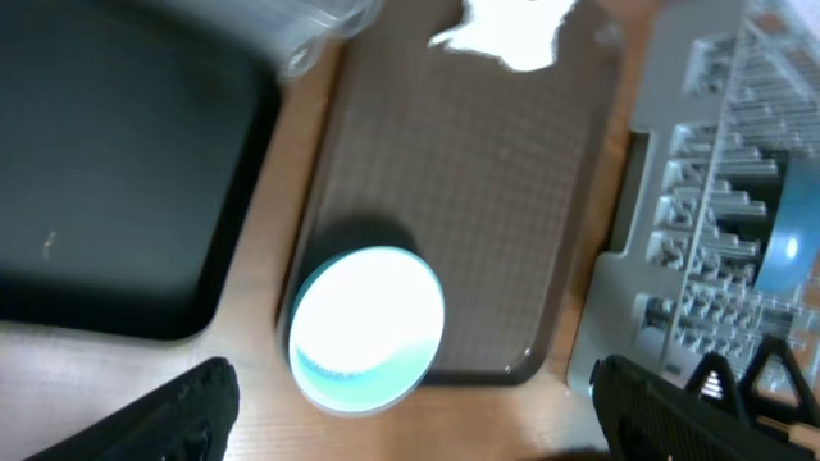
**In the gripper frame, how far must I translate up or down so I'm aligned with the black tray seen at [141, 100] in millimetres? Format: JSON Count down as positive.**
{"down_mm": -33}

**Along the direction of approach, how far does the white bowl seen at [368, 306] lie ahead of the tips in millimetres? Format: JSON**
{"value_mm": 202}

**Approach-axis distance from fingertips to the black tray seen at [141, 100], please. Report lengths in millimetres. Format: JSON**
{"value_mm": 188}

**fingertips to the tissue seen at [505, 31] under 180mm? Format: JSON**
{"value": false}

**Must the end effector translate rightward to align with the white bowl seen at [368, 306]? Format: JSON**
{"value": false}

